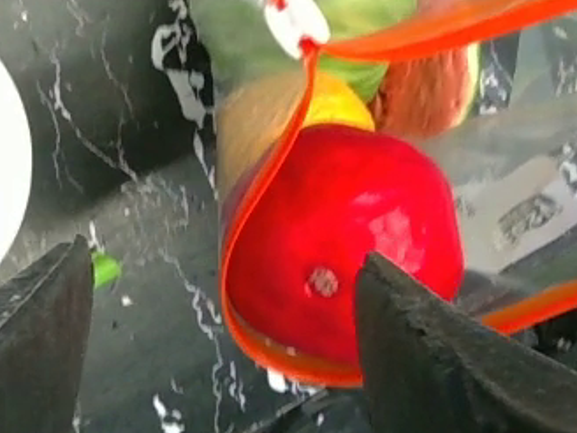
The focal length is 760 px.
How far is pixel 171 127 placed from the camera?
14.44 inches

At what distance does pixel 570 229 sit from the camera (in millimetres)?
236

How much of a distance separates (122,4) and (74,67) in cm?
3.8

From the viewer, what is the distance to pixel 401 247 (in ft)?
0.635

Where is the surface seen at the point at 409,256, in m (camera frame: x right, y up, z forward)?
(0.030, -0.010, 0.195)

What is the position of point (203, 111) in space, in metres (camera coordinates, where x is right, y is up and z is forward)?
(-0.043, 0.052, 0.375)

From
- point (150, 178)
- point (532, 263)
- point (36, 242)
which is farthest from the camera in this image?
point (150, 178)

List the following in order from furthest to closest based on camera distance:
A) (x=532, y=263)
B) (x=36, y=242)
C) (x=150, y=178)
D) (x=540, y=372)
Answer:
(x=150, y=178) → (x=36, y=242) → (x=532, y=263) → (x=540, y=372)

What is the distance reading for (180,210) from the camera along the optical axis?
0.376m

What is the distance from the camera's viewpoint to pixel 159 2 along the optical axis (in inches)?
14.01

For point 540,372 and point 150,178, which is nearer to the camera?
point 540,372

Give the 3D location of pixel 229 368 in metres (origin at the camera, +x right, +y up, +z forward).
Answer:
(-0.032, -0.079, 0.403)

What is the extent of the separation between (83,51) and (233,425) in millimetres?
207

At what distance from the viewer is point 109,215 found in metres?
0.356

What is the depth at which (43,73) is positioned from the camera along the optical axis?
33.0 cm

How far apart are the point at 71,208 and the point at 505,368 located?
0.286 metres

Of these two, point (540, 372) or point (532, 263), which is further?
point (532, 263)

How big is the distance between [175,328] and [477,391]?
313mm

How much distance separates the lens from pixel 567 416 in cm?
7.0

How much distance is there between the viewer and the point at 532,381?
8.4 cm

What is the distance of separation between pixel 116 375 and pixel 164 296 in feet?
0.144

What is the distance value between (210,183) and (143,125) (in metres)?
0.047
